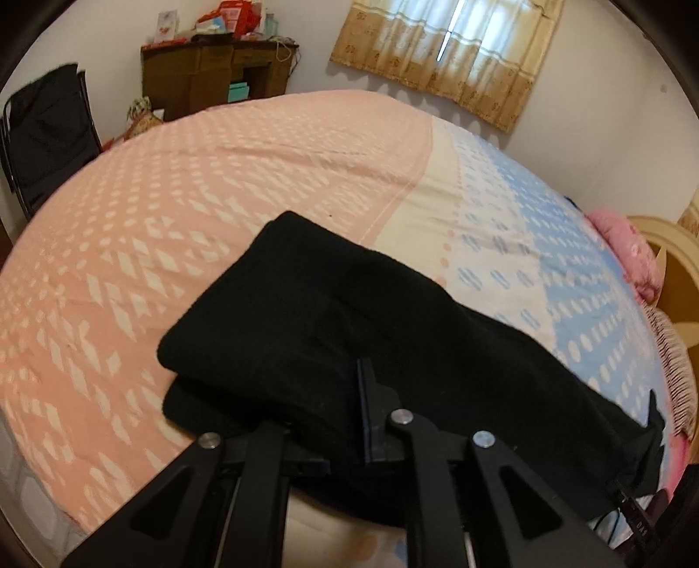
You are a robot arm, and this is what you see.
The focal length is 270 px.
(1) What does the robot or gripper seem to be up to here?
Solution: It seems to be folding or handling a piece of black clothing laid out on a bed.
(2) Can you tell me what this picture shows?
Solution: It shows a bedroom seen from above a black gripper, with a folded black garment on a bed covered in a peach, cream and blue patterned sheet, and a brown desk, a black chair and a curtained window behind.
(3) Estimate the distance from the camera to the black pants @ x=350, y=328.
Solution: 12.7 centimeters
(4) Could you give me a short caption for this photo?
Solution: A gripper reaches toward dark, partly folded fabric on a colorful patterned bed.
